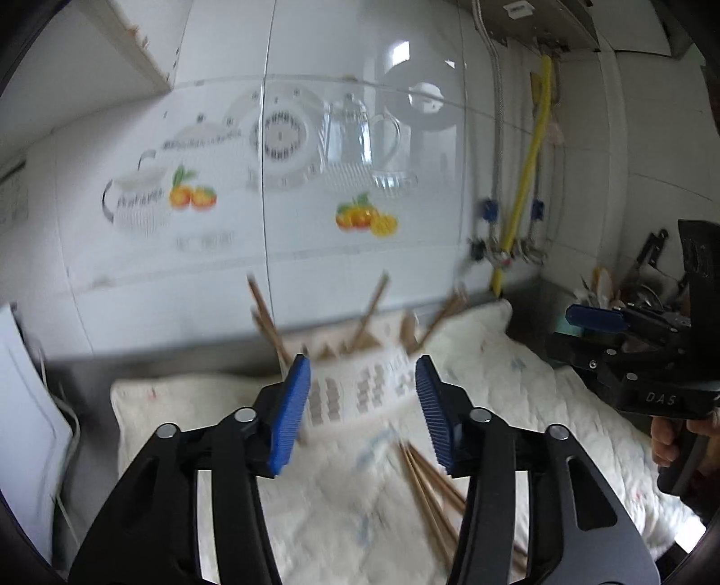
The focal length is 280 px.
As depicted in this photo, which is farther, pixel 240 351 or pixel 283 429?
pixel 240 351

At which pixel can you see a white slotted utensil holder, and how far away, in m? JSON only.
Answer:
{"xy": [360, 387], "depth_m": 0.317}

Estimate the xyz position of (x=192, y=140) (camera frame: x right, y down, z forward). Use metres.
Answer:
(-0.207, -0.183, 0.254)

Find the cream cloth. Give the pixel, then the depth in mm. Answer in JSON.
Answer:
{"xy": [189, 405], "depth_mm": 329}

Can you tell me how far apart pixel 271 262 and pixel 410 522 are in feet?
1.203

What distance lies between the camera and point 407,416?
0.380 metres

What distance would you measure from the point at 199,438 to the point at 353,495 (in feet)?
0.885

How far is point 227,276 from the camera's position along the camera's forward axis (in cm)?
33.8

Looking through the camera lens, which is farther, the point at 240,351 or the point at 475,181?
the point at 475,181

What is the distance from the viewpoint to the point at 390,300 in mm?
461

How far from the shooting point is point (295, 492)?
0.835 ft

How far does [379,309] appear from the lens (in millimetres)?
459

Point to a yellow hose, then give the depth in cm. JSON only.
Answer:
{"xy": [531, 158], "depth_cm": 39.0}

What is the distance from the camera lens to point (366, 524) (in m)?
0.221

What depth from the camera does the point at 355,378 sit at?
307mm

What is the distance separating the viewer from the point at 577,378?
0.396 metres

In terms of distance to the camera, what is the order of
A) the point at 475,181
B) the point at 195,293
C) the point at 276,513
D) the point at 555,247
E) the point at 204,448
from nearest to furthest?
the point at 204,448 → the point at 276,513 → the point at 195,293 → the point at 475,181 → the point at 555,247

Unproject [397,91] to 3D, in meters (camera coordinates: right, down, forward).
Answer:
(0.050, -0.293, 0.329)

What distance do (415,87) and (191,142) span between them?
1.072 feet

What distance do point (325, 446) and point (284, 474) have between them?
2.76 inches
